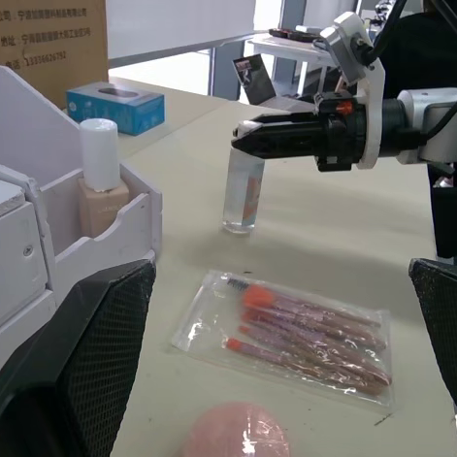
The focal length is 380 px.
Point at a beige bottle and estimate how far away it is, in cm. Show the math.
Pixel: (104, 193)
Edges: (79, 178), (119, 176)
Apparent size = √((119 − 79)² + (178 − 176)²) = 40 px
True size ≈ 2.7 cm
Distance from the camera = focal length × true size / apparent size = 380 × 2.7 / 40 = 25.6 cm
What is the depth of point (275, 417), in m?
0.22
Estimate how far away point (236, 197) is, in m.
0.36
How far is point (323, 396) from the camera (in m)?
0.23
